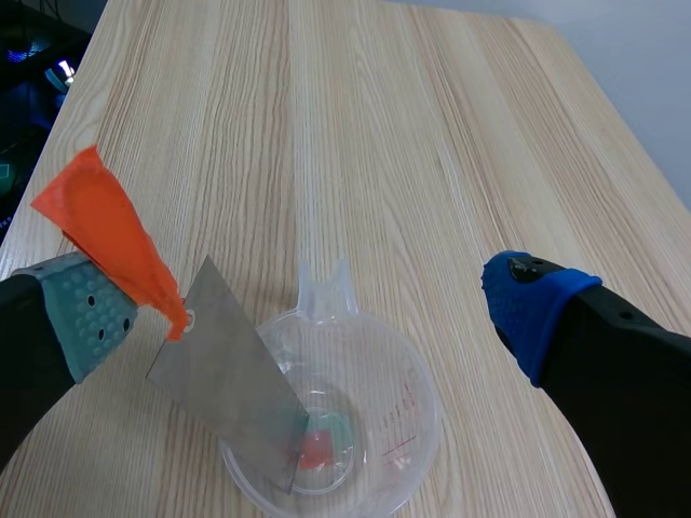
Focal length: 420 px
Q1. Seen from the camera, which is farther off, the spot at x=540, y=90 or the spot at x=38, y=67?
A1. spot at x=38, y=67

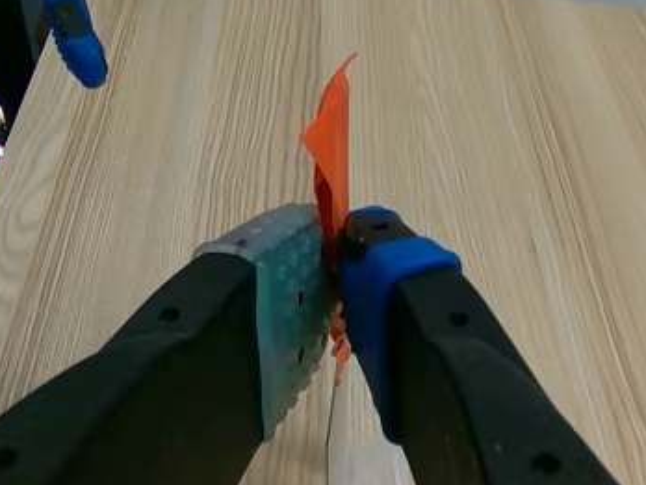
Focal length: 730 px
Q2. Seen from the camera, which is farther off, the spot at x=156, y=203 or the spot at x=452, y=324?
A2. spot at x=156, y=203

